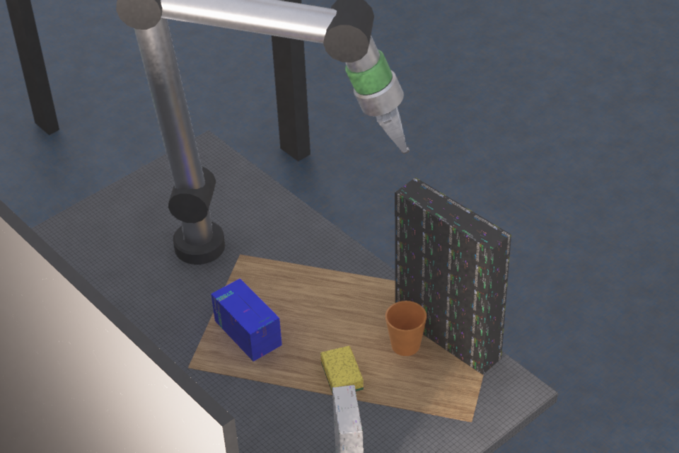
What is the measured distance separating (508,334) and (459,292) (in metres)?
1.317

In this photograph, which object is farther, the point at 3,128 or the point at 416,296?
the point at 3,128

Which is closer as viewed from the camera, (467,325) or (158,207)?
(467,325)

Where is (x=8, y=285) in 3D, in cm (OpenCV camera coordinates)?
(-52.8, 9.4, 213.0)

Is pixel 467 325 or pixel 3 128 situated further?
pixel 3 128

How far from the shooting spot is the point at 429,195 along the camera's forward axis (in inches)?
90.48

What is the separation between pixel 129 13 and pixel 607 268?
194.9cm

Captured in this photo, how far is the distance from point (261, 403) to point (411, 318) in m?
0.319

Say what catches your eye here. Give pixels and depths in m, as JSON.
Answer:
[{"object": "sponge", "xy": [341, 368], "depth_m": 2.397}, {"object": "cup", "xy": [405, 326], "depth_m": 2.473}]

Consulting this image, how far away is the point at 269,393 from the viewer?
7.869 feet

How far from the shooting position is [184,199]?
2.531 meters

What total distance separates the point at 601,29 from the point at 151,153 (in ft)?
5.318

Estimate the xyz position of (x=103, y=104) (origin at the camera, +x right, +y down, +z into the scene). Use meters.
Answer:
(-0.778, -0.403, 4.400)

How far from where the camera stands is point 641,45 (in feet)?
14.914

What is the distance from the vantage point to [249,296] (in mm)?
2467

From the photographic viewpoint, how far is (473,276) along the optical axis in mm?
2270

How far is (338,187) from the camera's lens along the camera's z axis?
4.065 meters

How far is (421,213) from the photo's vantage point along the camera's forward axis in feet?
7.494
